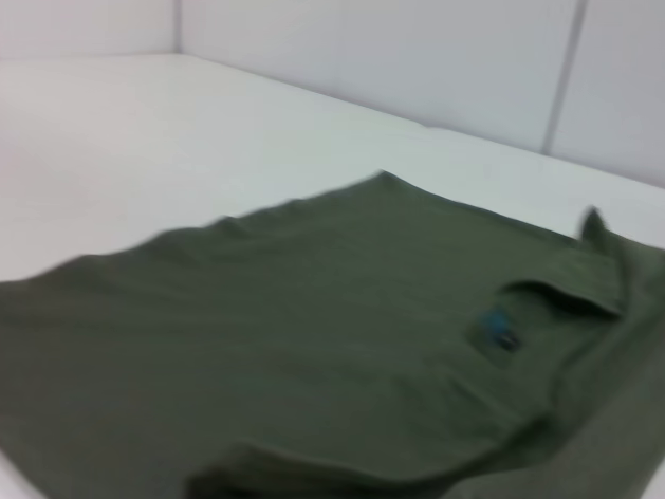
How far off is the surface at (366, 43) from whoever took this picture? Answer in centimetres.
105.8
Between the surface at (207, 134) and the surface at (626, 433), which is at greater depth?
surface at (207, 134)
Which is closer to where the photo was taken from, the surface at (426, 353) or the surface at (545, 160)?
surface at (426, 353)
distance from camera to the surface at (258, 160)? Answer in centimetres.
73.8
